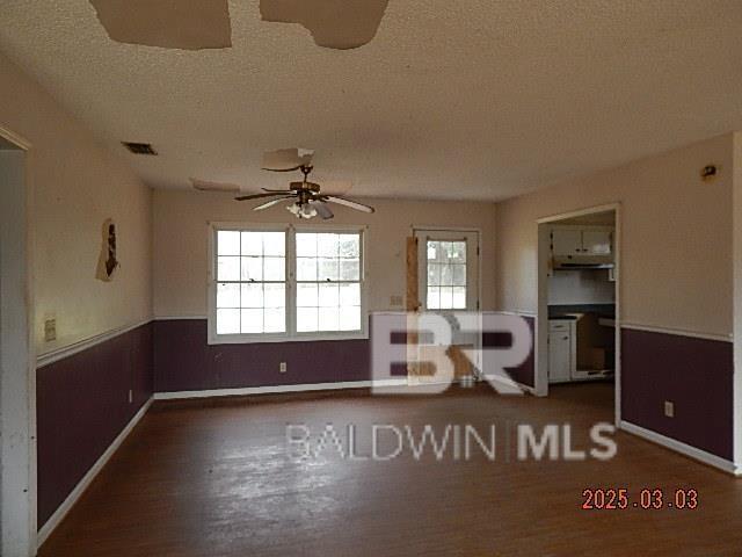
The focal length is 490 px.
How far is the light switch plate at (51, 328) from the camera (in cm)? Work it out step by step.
Opposite edges: (49, 318), (50, 342)
Real size ≈ 13.1 cm
Apparent size = √((50 - 49)² + (342 - 318)²) = 24 px
Distance from the camera = focal length × real size / apparent size = 490 × 13.1 / 24 = 267.5 cm
